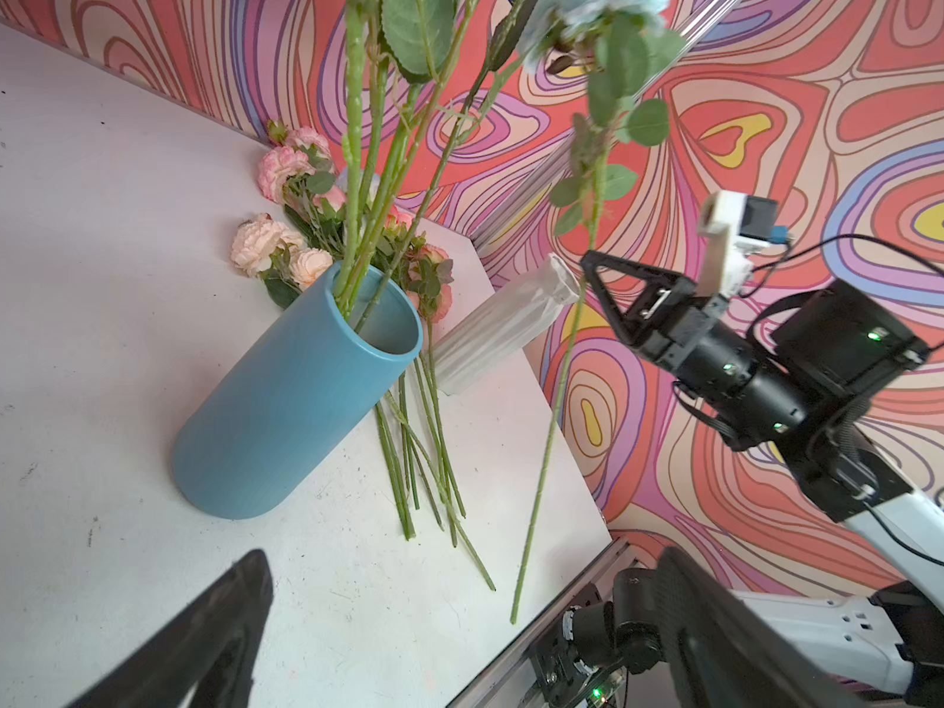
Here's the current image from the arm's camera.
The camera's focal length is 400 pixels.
Check whether the blue vase at pixel (315, 372) sits less than 0.4 m away from the jaw tips. Yes or no? yes
